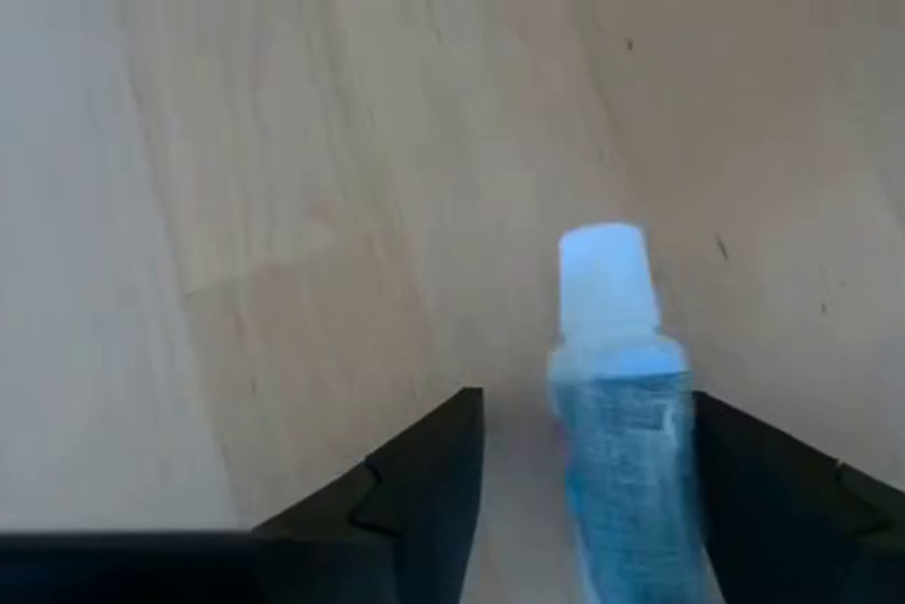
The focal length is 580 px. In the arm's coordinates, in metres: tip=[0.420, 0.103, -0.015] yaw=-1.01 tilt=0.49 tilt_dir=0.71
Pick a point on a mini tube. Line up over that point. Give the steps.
Mini tube: pixel (624, 465)
Where the gripper would land: (589, 417)
Gap right in the image: about 0.005 m
Gap up in the image: about -0.008 m
Image right, in the arm's axes = (cos(yaw), sin(yaw)) = (cos(-1.01), sin(-1.01)) = (0.532, -0.847)
Image up, in the arm's axes = (-sin(yaw), cos(yaw)) = (0.847, 0.532)
Move = gap right * image right + gap up * image up = 0.005 * (0.532, -0.847) + (-0.008) * (0.847, 0.532) = (-0.004, -0.008) m
Target = tip + move = (0.420, 0.103) + (-0.004, -0.008) = (0.416, 0.095) m
Length of the move = sqrt((-0.004)^2 + (-0.008)^2) = 0.009 m
Already lined up (within 0.02 m)? 0.009 < 0.02, so yes
